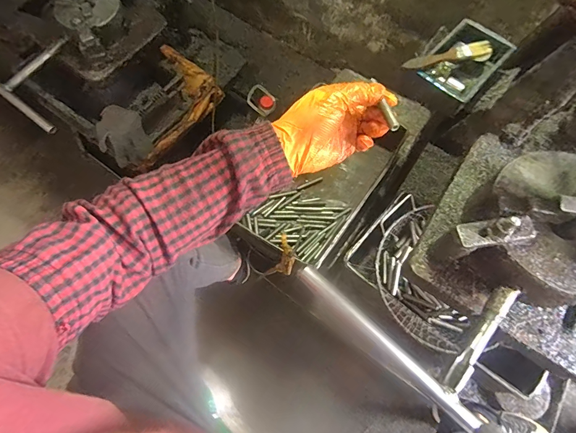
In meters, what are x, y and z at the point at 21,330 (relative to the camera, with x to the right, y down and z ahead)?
(-0.184, 0.078, 0.243)

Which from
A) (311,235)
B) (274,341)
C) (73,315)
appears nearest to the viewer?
(73,315)

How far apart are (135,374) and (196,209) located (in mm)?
302

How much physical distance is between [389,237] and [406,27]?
3.292ft

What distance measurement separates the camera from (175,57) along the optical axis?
3.914 feet

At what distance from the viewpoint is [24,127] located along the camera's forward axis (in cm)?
168.6

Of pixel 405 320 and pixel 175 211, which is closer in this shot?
pixel 175 211

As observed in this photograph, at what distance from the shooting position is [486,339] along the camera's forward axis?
0.421 meters

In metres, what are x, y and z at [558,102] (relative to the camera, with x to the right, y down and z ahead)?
(0.360, -0.151, 0.467)

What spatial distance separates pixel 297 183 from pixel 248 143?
58.1cm

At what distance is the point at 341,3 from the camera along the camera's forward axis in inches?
58.73

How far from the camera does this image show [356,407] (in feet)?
4.265

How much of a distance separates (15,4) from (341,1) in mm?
1224

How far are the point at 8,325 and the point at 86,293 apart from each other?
62mm

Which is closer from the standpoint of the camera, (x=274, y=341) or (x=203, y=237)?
(x=203, y=237)

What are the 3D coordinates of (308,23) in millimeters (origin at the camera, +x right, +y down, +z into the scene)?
(101, -940, 1711)

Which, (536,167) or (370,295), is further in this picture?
(370,295)

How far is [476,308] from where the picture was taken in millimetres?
470

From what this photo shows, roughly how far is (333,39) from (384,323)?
1.400 meters

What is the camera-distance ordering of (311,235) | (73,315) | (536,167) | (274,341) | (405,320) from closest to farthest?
(73,315) → (536,167) → (405,320) → (311,235) → (274,341)

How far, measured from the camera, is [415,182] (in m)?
1.178

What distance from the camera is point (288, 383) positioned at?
4.392 ft

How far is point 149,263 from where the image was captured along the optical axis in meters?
0.379
